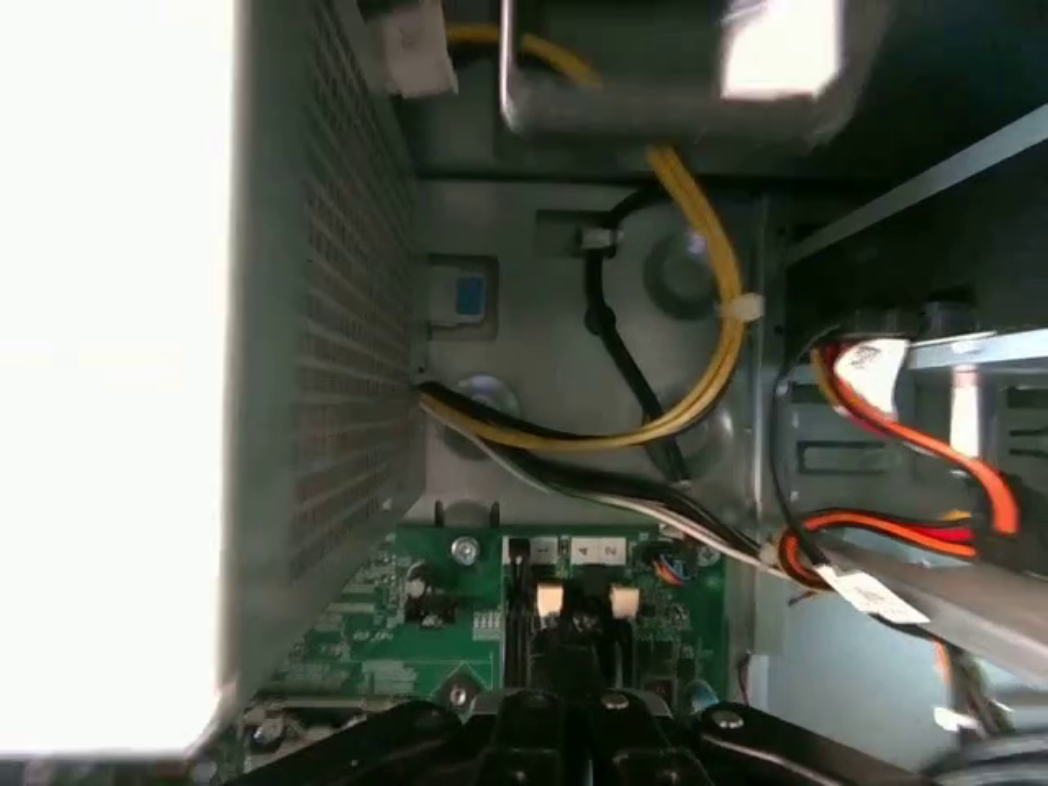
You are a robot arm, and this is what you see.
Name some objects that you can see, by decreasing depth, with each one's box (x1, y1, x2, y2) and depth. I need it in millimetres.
- black cable: [735, 650, 753, 706], 206 mm
- black cable: [585, 185, 689, 481], 205 mm
- green circuit board: [264, 524, 727, 714], 192 mm
- black cable: [504, 553, 534, 688], 190 mm
- black cable: [490, 445, 760, 553], 189 mm
- black cable: [612, 621, 637, 688], 179 mm
- black cable: [418, 382, 590, 439], 178 mm
- orange cable: [779, 509, 976, 581], 173 mm
- black cable: [943, 642, 1014, 737], 159 mm
- yellow cable: [809, 349, 847, 414], 159 mm
- black cable: [940, 642, 981, 747], 159 mm
- black cable: [768, 324, 838, 567], 139 mm
- black cable: [449, 41, 565, 80], 126 mm
- yellow cable: [421, 25, 745, 452], 123 mm
- orange cable: [835, 377, 1019, 535], 123 mm
- gray metal bracket: [498, 0, 889, 146], 55 mm

